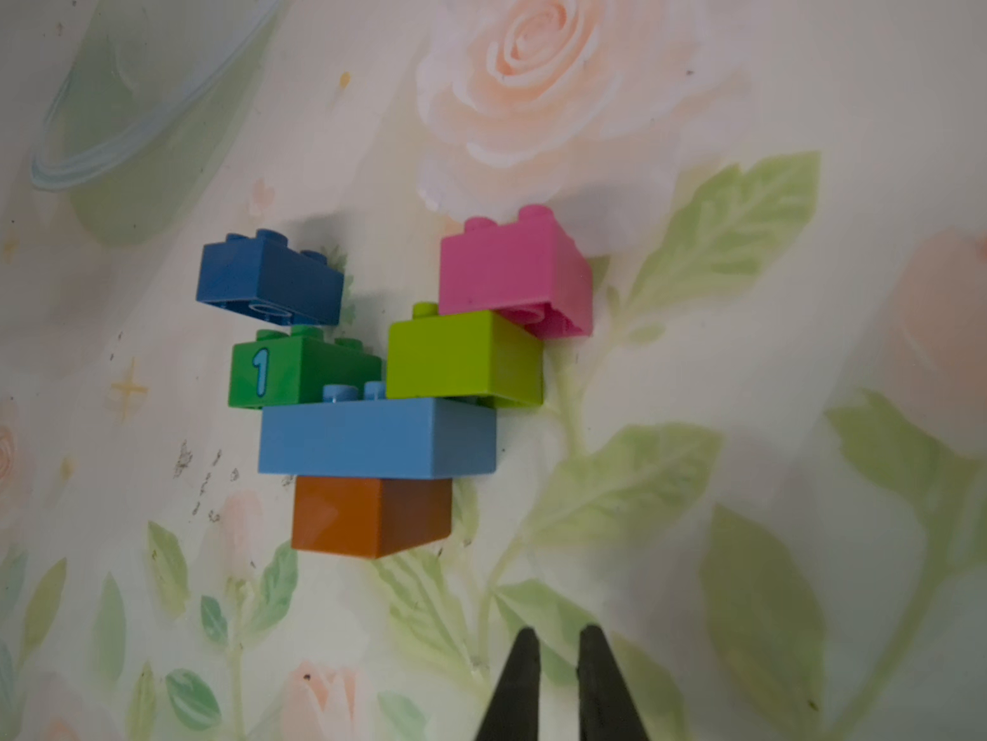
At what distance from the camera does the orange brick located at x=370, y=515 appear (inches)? 4.4 in.
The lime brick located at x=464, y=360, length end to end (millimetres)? 42 mm.
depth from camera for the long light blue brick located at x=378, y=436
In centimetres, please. 11.1 cm.
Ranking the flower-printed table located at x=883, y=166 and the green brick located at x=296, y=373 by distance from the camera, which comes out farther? The green brick.
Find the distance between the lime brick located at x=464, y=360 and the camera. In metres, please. 0.106 m.
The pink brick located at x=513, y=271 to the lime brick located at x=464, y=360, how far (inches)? 0.9 in.
